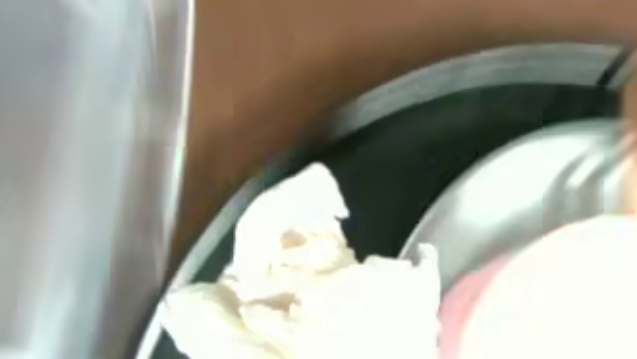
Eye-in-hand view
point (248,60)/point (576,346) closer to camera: point (576,346)
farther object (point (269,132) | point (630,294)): point (269,132)
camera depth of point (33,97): 24.8 centimetres
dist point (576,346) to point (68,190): 18.6 centimetres
